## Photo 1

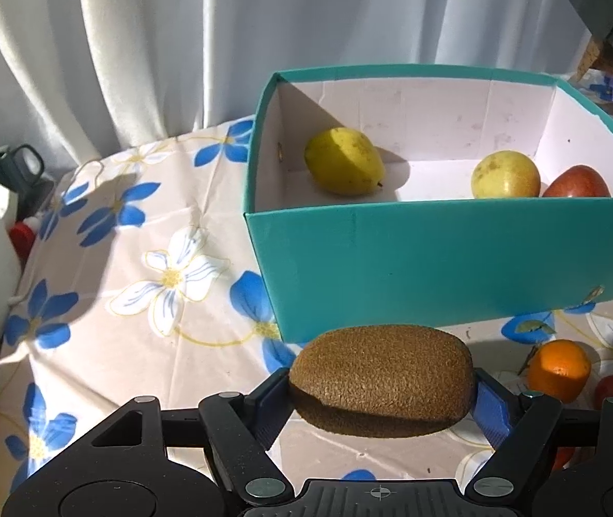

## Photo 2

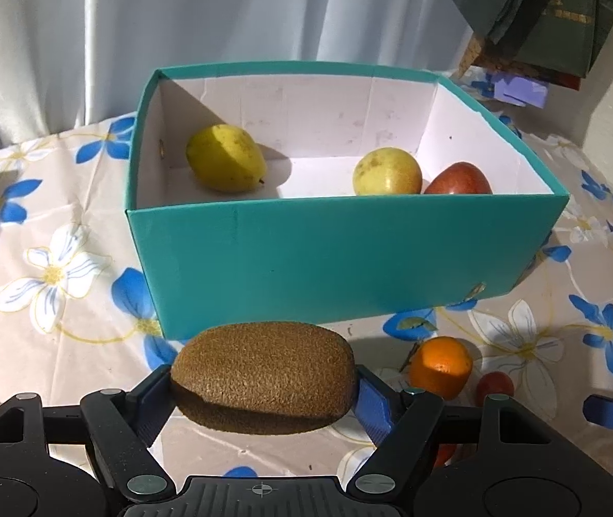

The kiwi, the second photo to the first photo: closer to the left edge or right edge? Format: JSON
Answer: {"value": "right edge"}
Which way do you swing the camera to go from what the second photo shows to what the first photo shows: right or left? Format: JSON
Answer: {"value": "left"}
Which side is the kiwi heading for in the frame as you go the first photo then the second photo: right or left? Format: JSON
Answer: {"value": "left"}
